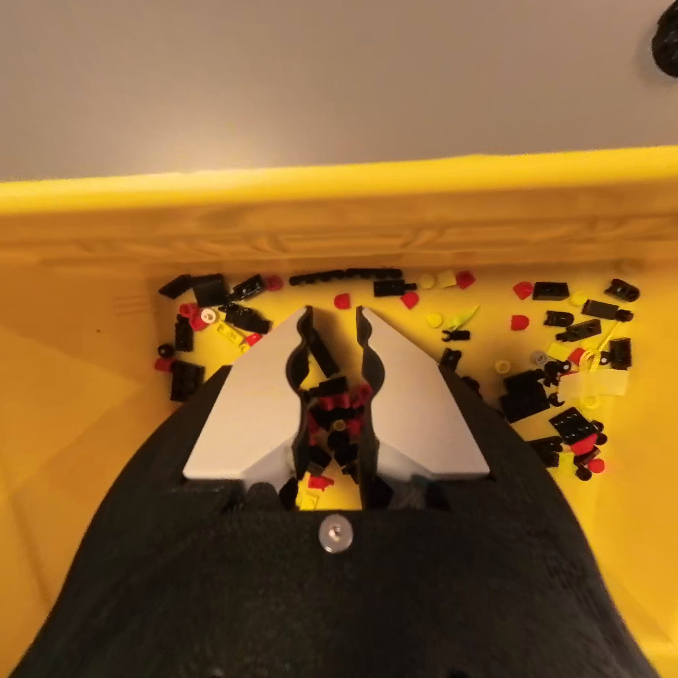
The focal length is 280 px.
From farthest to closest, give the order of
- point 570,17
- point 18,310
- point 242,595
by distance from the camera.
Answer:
point 570,17 → point 18,310 → point 242,595

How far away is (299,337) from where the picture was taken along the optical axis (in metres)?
0.108

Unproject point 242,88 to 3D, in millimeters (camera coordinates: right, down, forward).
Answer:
(-47, -122, 138)

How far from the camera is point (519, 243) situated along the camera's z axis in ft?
0.323

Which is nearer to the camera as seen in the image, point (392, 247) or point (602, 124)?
point (392, 247)

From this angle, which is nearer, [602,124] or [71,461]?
[71,461]

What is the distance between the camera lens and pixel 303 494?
0.181m

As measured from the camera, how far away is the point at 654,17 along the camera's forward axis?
0.418 feet

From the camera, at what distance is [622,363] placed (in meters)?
0.152

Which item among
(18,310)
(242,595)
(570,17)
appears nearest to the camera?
(242,595)

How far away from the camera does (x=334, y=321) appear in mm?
158

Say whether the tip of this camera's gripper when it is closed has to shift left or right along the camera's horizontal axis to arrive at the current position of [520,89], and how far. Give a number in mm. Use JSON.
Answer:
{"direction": "right", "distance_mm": 86}

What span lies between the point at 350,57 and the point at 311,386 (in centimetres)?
16.5

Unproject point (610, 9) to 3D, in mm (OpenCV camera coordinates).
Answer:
(121, -147, 127)

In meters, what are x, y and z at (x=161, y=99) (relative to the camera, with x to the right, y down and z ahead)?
(-0.087, -0.118, 0.140)

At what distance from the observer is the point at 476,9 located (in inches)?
5.06

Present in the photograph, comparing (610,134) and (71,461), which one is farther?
(610,134)

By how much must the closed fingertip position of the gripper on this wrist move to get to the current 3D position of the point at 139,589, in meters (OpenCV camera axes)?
(-0.031, 0.054, -0.109)

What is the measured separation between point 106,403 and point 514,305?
0.208 m

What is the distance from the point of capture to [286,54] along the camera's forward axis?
13.4cm

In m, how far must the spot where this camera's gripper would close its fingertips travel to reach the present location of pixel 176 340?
0.092

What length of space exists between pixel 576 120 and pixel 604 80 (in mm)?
19

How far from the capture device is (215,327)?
0.157 meters

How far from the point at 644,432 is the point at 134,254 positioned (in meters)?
0.249

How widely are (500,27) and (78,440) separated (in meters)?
0.260

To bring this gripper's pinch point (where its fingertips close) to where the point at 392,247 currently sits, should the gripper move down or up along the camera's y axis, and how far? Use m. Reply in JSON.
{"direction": "up", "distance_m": 0.018}
